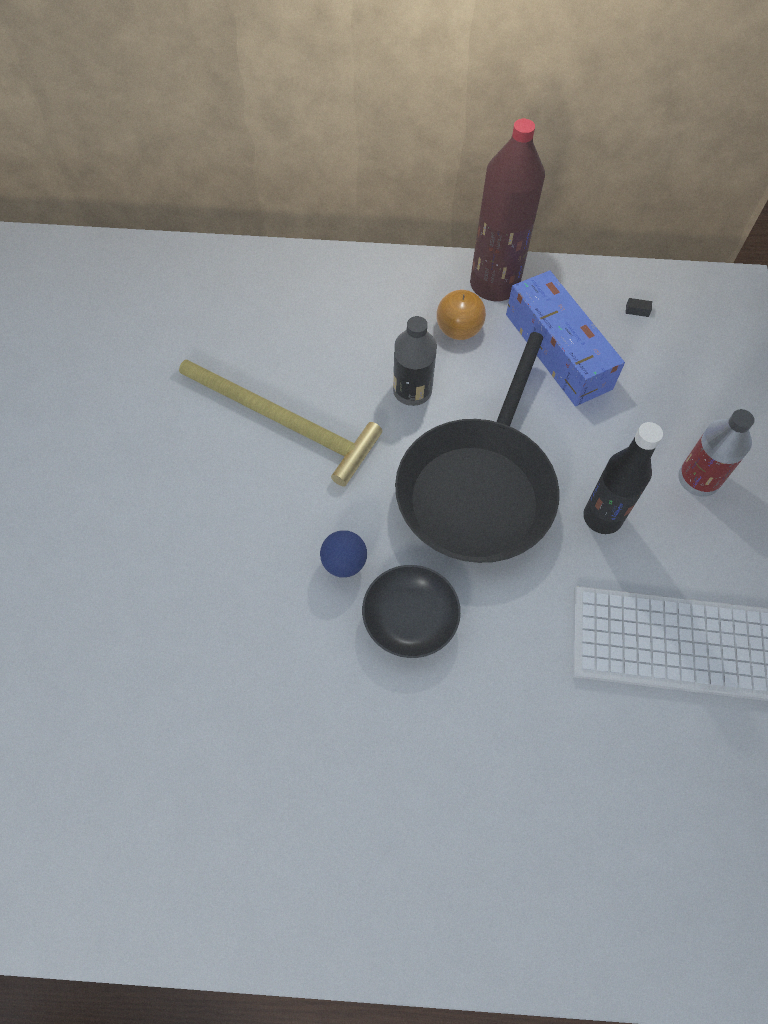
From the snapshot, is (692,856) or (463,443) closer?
(692,856)

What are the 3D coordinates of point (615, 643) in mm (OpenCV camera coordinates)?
(316, 179, 1089)

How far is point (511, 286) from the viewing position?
4.466 feet

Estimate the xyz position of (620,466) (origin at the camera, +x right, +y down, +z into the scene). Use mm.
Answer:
(311, -60, 1049)

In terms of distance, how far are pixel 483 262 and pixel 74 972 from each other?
45.30 inches

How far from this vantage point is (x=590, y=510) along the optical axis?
3.813 feet

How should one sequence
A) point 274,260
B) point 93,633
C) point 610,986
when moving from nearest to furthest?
point 610,986, point 93,633, point 274,260

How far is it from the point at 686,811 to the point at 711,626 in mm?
249

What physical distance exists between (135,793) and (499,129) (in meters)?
1.20

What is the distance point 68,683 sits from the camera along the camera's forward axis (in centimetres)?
107.3

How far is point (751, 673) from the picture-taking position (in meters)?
1.07

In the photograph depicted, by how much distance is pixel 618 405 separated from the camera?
1.29 meters

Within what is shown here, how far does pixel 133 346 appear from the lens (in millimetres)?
1333

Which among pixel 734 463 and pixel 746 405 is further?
pixel 746 405

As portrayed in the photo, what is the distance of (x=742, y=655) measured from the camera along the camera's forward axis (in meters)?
1.08

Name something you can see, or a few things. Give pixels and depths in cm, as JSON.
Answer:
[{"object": "bottle", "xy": [717, 454], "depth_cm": 111.8}]

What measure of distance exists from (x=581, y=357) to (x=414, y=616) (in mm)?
484

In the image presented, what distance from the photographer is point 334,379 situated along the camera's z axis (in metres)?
1.31
